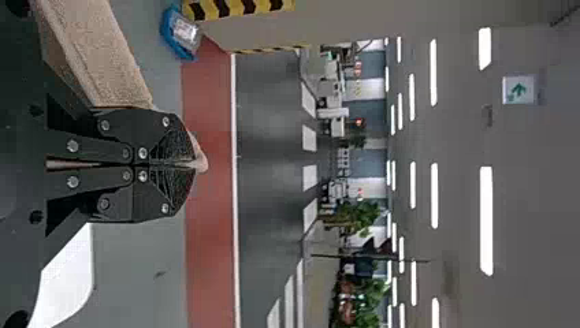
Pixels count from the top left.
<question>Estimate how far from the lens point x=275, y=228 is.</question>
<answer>4.5 metres</answer>
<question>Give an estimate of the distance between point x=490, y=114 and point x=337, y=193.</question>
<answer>6.3 metres</answer>
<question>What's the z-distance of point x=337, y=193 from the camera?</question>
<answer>9.4 metres</answer>
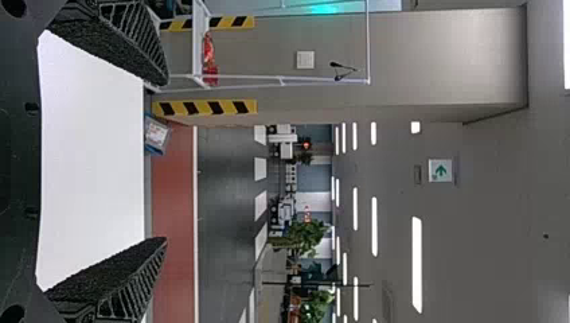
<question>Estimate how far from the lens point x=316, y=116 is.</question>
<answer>2.4 metres</answer>
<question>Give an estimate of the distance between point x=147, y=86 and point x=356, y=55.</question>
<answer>1.5 metres</answer>
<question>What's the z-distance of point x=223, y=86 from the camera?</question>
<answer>2.0 metres</answer>
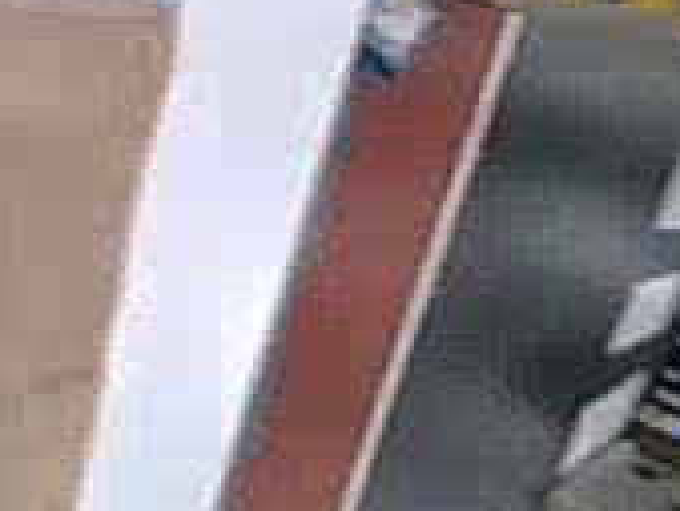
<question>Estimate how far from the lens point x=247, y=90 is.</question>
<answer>0.5 metres</answer>
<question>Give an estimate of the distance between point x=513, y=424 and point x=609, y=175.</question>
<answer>1.4 metres</answer>
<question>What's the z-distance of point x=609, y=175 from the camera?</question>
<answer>4.9 metres</answer>
